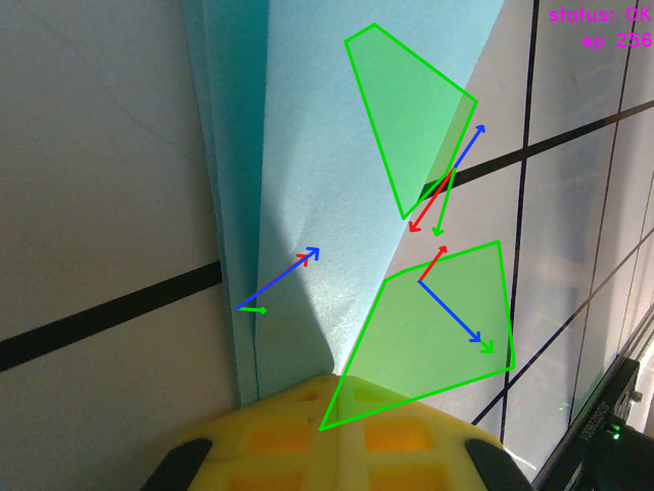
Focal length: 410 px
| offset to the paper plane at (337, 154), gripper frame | right: 0.1 centimeters, then up: 5.4 centimeters, then forward: 1.0 centimeters |
